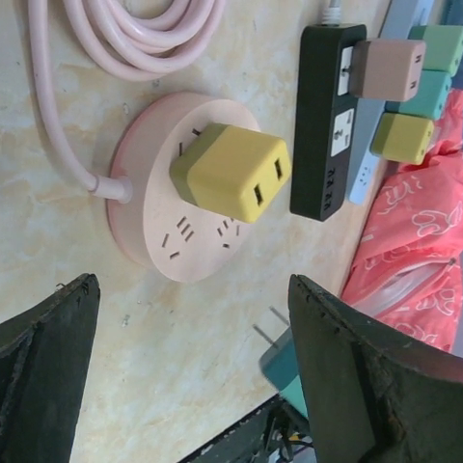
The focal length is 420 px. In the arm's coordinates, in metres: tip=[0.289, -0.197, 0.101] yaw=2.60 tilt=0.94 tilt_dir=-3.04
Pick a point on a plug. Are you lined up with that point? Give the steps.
Plug: at (230, 174)
Going straight down, the gripper lands at: (61, 228)
Offset right in the picture ≈ 0.050 m
Offset up in the picture ≈ 0.029 m
Picture right, in the arm's axes = (cos(yaw), sin(yaw)) = (cos(2.60), sin(2.60)) = (-0.857, 0.516)
Picture up, in the arm's axes = (-sin(yaw), cos(yaw)) = (-0.516, -0.857)
Move = offset right · picture right + offset up · picture up = 0.050 · (-0.857, 0.516) + 0.029 · (-0.516, -0.857) = (-0.058, 0.001) m
Target = tip + move = (0.289, -0.197) + (-0.058, 0.001) = (0.231, -0.196) m
Length of the move = √((-0.058)² + 0.001²) = 0.058 m
Lined up (within 0.02 m)? 0.058 ≥ 0.02, so no
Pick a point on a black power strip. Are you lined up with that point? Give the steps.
Black power strip: at (326, 103)
Going straight down, the gripper lands at: (61, 228)
Offset right in the picture ≈ 0.216 m
Offset up in the picture ≈ 0.051 m
Picture right, in the arm's axes = (cos(yaw), sin(yaw)) = (cos(2.60), sin(2.60)) = (-0.857, 0.516)
Picture up, in the arm's axes = (-sin(yaw), cos(yaw)) = (-0.516, -0.857)
Move = offset right · picture right + offset up · picture up = 0.216 · (-0.857, 0.516) + 0.051 · (-0.516, -0.857) = (-0.211, 0.068) m
Target = tip + move = (0.289, -0.197) + (-0.211, 0.068) = (0.078, -0.129) m
Length of the move = √((-0.211)² + 0.068²) = 0.222 m
Lined up (within 0.02 m)? 0.222 ≥ 0.02, so no
